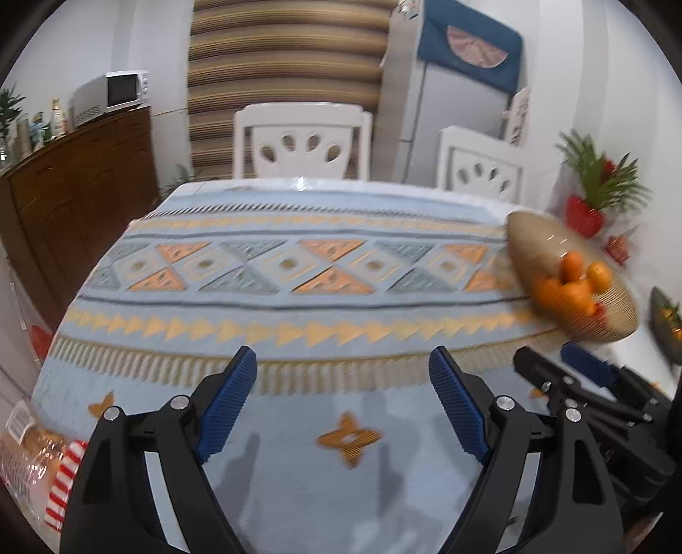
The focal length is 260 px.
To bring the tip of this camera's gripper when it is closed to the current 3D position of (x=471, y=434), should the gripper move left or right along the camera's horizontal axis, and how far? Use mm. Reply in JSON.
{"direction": "right", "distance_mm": 41}

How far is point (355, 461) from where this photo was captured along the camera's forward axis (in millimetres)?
150

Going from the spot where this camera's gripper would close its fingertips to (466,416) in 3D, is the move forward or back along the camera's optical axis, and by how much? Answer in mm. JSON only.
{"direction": "back", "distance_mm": 58}

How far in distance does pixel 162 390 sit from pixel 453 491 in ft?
0.768

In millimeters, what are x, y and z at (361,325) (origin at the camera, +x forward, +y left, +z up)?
(244, -19, -41)

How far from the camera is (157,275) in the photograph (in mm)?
258

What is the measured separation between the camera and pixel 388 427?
171mm

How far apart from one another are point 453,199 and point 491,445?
0.602 meters

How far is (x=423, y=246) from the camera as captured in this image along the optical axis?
355 millimetres

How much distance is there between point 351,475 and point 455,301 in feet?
0.711

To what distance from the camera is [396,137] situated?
42.80 inches

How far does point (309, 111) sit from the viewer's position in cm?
59.0

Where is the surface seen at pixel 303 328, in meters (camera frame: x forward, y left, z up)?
(0.235, 0.034, -0.042)

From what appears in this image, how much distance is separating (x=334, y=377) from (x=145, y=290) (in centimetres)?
22.9

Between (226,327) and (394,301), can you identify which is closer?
(226,327)

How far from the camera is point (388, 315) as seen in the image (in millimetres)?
256

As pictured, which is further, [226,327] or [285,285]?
[285,285]

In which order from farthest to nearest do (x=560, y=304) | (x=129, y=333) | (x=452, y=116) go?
(x=452, y=116)
(x=560, y=304)
(x=129, y=333)

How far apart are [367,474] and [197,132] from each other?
1990 millimetres

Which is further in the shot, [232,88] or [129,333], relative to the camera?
[232,88]

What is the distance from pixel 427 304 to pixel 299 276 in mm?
143

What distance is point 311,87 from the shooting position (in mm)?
1344

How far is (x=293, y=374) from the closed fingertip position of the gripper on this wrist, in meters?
0.087

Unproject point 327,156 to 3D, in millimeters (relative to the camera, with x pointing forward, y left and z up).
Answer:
(685, 40, 354)

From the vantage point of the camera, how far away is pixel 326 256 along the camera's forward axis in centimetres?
31.5

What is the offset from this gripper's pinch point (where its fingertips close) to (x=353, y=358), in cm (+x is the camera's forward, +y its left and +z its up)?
(8.5, -1.0, -3.0)

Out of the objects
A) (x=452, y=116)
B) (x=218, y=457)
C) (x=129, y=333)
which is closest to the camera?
(x=218, y=457)
